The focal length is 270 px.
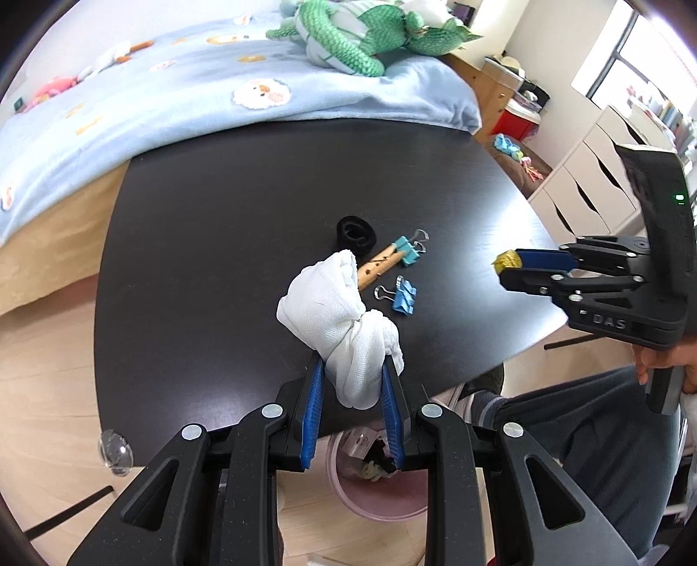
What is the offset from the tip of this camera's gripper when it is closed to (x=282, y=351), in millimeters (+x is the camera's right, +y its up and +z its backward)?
(-52, -7, -61)

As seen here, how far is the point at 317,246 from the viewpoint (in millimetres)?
237

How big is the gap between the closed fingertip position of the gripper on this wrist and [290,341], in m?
0.08

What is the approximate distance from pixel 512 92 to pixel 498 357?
1.613ft

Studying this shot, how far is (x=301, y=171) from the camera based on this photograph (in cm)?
27.6

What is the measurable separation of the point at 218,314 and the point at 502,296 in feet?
0.90

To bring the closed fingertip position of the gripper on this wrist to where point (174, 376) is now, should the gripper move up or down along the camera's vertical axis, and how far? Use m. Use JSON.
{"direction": "down", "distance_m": 0.027}

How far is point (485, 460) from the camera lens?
63 mm

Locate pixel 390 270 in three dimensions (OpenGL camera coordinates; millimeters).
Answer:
(34, 22, -240)

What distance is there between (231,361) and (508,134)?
1.76 meters

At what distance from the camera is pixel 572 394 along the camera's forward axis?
0.26 metres

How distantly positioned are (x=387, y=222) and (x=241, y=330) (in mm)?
173

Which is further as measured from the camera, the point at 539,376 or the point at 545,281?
the point at 539,376

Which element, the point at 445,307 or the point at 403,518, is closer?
the point at 445,307

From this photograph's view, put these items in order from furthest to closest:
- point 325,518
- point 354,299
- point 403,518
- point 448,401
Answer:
point 448,401, point 325,518, point 403,518, point 354,299

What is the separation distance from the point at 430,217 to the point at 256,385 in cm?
24.2

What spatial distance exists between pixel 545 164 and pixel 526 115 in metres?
0.31

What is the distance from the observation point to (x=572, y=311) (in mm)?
113

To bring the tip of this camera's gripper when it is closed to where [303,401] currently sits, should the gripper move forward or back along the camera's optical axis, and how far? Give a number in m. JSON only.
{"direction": "back", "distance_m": 0.047}

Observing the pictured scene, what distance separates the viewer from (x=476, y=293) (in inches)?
9.84

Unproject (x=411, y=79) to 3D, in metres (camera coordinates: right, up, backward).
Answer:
(0.107, 0.389, -0.360)

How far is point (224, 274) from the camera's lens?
0.21 m

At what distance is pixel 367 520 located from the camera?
42.8 cm

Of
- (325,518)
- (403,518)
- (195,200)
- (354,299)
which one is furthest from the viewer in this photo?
(325,518)

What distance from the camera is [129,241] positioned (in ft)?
0.66

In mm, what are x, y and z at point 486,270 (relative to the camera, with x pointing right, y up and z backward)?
(146, 27, -266)

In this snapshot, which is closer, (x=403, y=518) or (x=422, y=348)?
(x=422, y=348)
